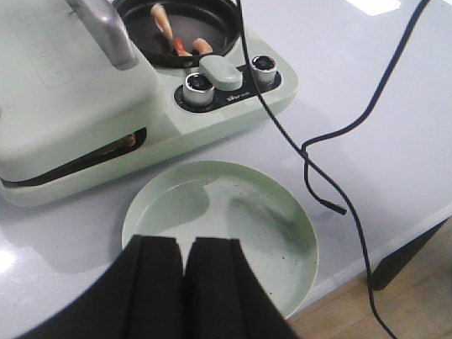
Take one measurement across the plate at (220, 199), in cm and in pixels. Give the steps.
Physical size ≈ 18.3 cm
Edge pixels: (143, 187), (318, 264)
Apparent size = √((318 - 143)² + (264 - 187)²) = 191 px
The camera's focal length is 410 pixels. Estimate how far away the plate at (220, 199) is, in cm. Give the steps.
Distance from the camera = focal length × physical size / apparent size = 410 × 18.3 / 191 = 39.3 cm
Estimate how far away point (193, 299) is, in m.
0.09
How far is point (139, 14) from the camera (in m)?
0.55
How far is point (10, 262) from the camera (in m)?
0.38
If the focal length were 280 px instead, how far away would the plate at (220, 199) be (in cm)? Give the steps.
Distance from the camera = focal length × physical size / apparent size = 280 × 18.3 / 191 = 26.8 cm
